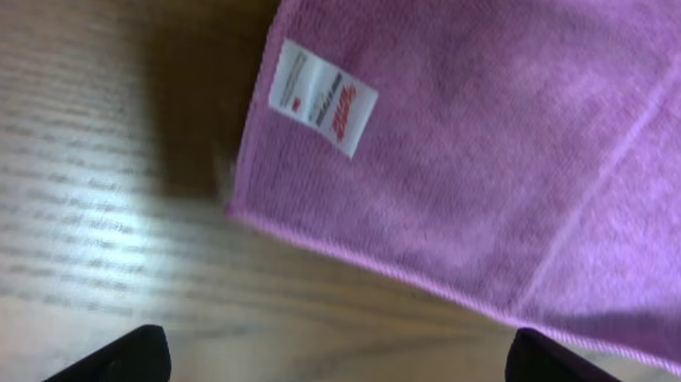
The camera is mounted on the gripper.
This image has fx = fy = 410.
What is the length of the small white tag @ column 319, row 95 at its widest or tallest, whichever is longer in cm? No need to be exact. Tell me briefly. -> That's around 3 cm.
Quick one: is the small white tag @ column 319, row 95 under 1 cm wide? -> nope
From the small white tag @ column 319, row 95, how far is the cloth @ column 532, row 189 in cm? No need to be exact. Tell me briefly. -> 10 cm
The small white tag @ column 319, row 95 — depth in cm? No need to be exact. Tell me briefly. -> That's 13 cm.
